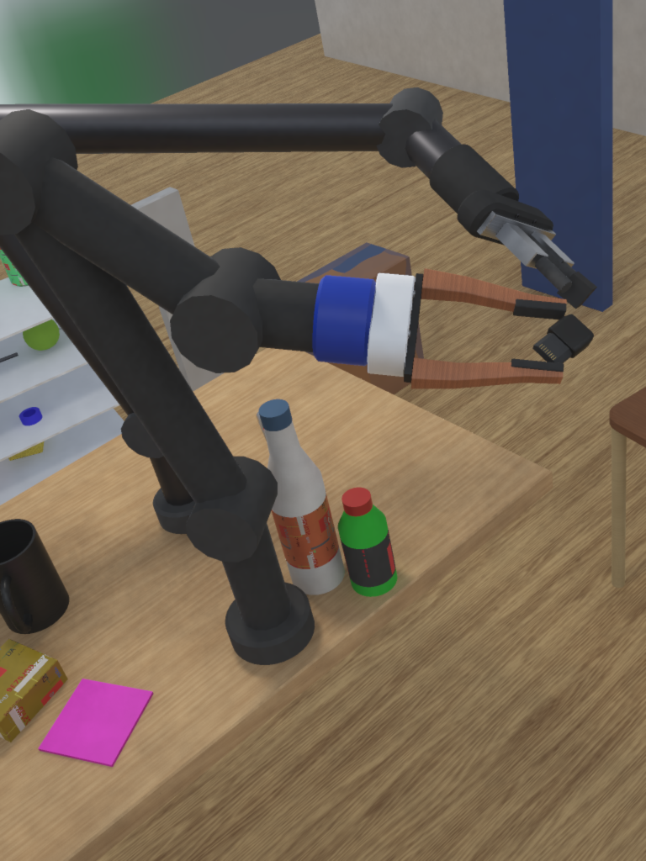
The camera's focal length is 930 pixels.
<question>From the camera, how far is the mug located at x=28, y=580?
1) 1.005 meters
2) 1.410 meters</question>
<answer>1</answer>
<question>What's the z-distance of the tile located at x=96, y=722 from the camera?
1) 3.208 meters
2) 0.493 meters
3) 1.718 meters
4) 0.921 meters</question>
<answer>4</answer>
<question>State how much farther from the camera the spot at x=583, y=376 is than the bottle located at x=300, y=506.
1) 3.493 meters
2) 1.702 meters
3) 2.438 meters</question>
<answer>2</answer>
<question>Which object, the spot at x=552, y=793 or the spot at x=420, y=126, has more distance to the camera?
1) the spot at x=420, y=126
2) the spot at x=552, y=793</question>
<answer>2</answer>
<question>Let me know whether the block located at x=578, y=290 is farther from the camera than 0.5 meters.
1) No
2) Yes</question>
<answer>2</answer>
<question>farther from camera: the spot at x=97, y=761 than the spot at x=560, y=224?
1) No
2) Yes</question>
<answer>1</answer>
